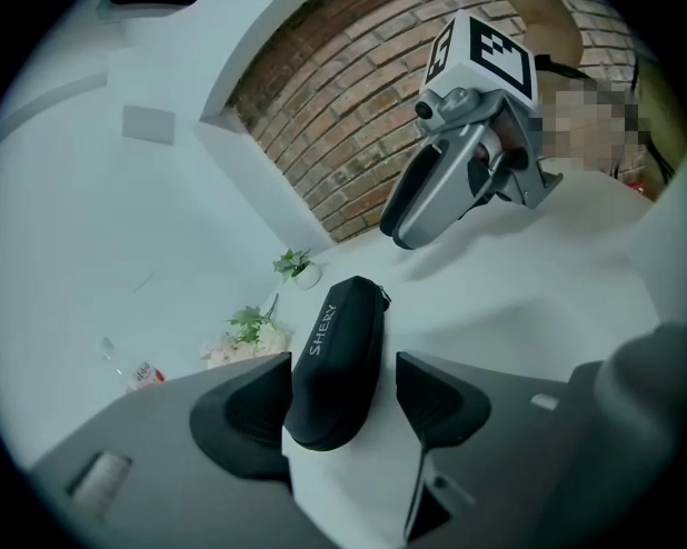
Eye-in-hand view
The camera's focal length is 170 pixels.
closest to lens, the case at pixel <334, 362> or the point at <334, 211>:
the case at pixel <334, 362>
sensor-to-point at <438, 138> distance:
10.3 cm
Euclidean distance the case at pixel <334, 362> to the point at <279, 287>:
44.6 cm
the point at <279, 287> depth (from camera):
50.2 cm
range offset the point at <302, 167> behind the point at <308, 303>:
22.1 cm
the point at <227, 302> to the point at <438, 138> dist:
62.3 cm
direct distance the point at <302, 167>–the point at <260, 152>:
19.3 cm
